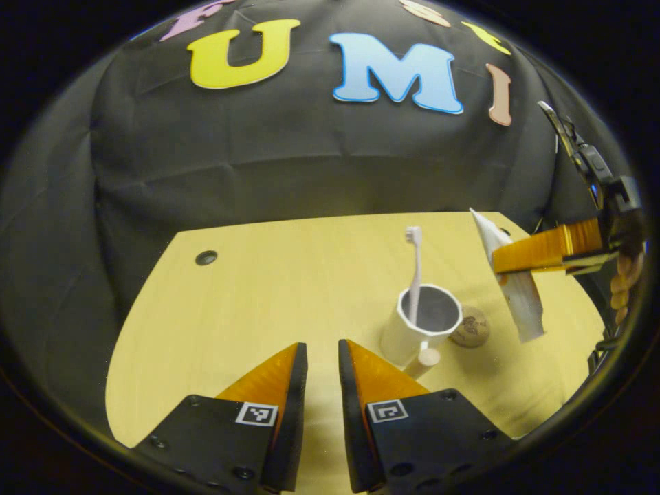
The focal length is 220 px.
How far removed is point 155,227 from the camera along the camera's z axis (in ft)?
1.866

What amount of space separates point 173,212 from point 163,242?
147 millimetres

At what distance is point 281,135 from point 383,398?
58.9 cm

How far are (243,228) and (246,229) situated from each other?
11mm

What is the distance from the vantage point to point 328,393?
23.2cm

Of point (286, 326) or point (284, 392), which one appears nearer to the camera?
point (284, 392)

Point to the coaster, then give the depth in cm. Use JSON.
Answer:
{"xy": [471, 330], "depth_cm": 30.9}

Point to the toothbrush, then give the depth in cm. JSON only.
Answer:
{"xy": [414, 301], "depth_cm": 24.7}

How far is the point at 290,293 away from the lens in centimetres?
39.1

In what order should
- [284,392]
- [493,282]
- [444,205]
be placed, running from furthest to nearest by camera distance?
[444,205] > [493,282] > [284,392]

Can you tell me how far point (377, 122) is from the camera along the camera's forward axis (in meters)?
0.489

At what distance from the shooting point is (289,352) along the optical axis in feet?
0.415

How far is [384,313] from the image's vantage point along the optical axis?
1.159 ft

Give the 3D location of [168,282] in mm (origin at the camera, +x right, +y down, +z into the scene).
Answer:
(-363, 89, 393)

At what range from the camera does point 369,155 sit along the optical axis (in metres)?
0.546

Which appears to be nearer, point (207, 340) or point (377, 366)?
point (377, 366)

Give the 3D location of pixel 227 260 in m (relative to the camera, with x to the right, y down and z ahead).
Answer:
(-0.234, 0.034, 0.467)

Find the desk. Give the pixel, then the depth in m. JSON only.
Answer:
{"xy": [257, 309], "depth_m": 0.353}

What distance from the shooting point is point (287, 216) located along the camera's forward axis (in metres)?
0.625

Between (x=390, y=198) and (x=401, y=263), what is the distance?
0.269 metres
